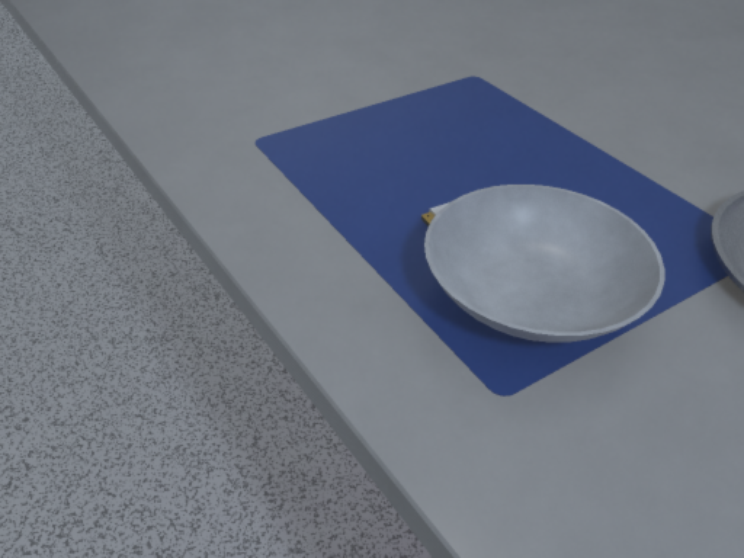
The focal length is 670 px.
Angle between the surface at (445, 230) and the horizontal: 57 degrees
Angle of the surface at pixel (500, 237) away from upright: 53 degrees
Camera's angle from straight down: 48 degrees
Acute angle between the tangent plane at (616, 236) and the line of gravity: 35 degrees
